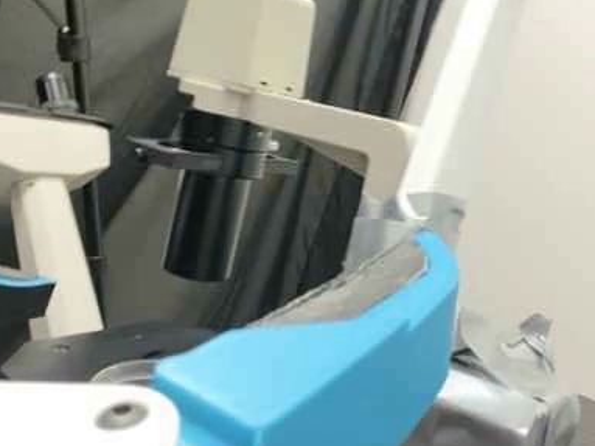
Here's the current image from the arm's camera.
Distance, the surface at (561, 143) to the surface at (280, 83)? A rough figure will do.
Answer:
75 centimetres.
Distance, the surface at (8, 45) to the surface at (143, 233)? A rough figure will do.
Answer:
42 centimetres.
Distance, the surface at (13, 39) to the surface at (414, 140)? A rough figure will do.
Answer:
74 centimetres.
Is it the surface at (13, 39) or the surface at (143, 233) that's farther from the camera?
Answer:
The surface at (143, 233).
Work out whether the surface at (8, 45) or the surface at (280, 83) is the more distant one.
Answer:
The surface at (8, 45).
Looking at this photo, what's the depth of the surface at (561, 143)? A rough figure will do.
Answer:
104 centimetres.
